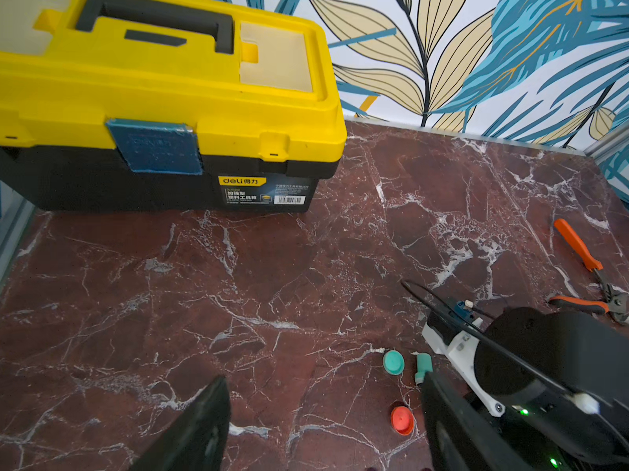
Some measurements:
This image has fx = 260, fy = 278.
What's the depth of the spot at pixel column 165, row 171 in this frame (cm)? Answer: 27.1 cm
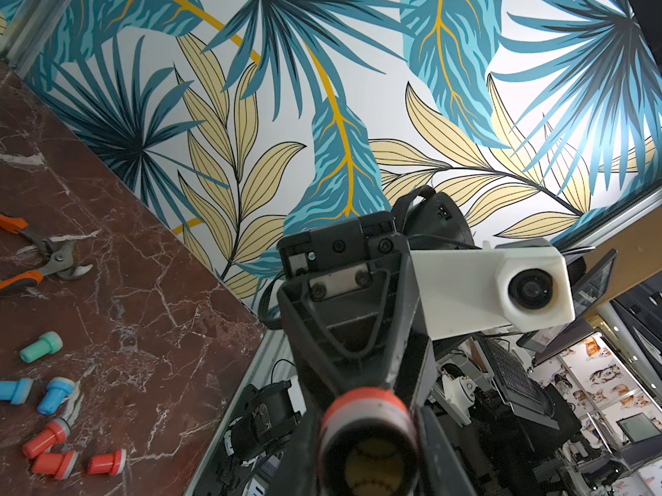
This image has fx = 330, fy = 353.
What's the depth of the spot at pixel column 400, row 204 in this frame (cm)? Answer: 25.2 cm
